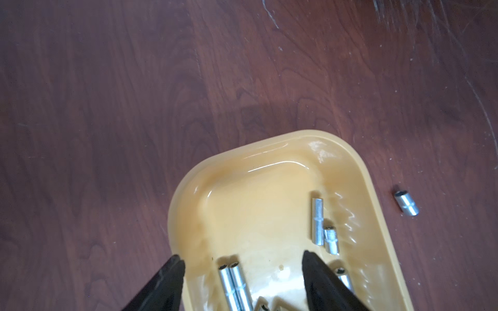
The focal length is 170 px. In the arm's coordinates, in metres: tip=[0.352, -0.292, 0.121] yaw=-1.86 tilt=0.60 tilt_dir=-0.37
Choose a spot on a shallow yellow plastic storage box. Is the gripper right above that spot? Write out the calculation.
Shallow yellow plastic storage box: pixel (241, 206)
Where the gripper would land: (241, 217)
Error right in the picture ≈ 0.000 m
Error up in the picture ≈ 0.011 m
Picture right, in the arm's axes = (cos(yaw), sin(yaw)) = (cos(-1.86), sin(-1.86)) = (-0.285, -0.958)
Picture up, in the arm's axes = (-sin(yaw), cos(yaw)) = (0.958, -0.285)
Move = error right * picture right + error up * picture up = 0.000 * (-0.285, -0.958) + 0.011 * (0.958, -0.285) = (0.011, -0.003) m
New position = tip + move = (0.352, -0.292) + (0.011, -0.003) = (0.363, -0.295) m
Length of the move = sqrt(0.011^2 + (-0.003)^2) = 0.011 m
Lined up (within 0.02 m)? 0.011 < 0.02, so yes
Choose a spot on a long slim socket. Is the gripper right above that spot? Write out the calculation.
Long slim socket: pixel (317, 202)
Where the gripper would land: (241, 217)
Error right in the picture ≈ 0.085 m
Error up in the picture ≈ 0.015 m
Picture right, in the arm's axes = (cos(yaw), sin(yaw)) = (cos(-1.86), sin(-1.86)) = (-0.285, -0.958)
Picture up, in the arm's axes = (-sin(yaw), cos(yaw)) = (0.958, -0.285)
Move = error right * picture right + error up * picture up = 0.085 * (-0.285, -0.958) + 0.015 * (0.958, -0.285) = (-0.010, -0.086) m
New position = tip + move = (0.352, -0.292) + (-0.010, -0.086) = (0.342, -0.378) m
Length of the move = sqrt((-0.010)^2 + (-0.086)^2) = 0.087 m
Lined up (within 0.02 m)? 0.087 >= 0.02, so no
